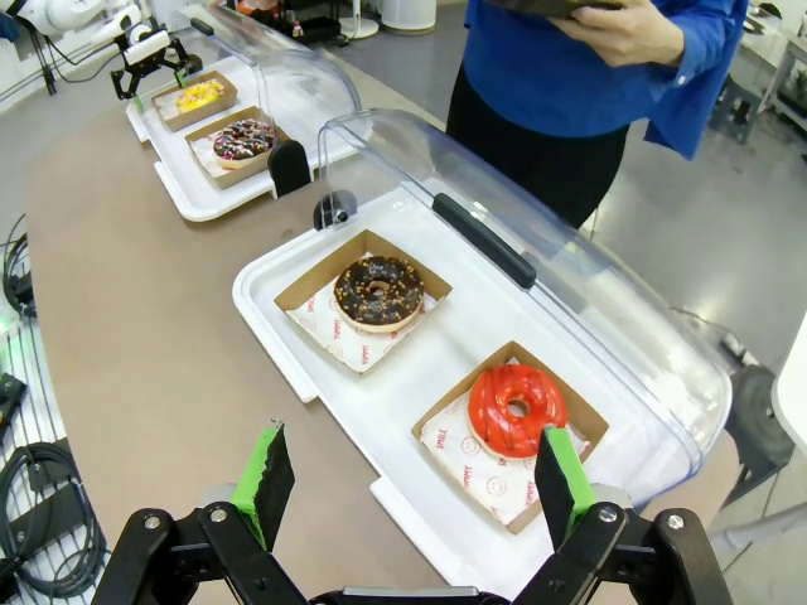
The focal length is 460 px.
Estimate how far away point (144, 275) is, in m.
0.515
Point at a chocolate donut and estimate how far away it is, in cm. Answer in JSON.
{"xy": [380, 290], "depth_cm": 47.8}
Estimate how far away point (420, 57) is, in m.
2.620
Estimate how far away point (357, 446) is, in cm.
39.5
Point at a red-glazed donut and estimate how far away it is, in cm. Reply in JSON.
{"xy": [508, 434], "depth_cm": 38.6}
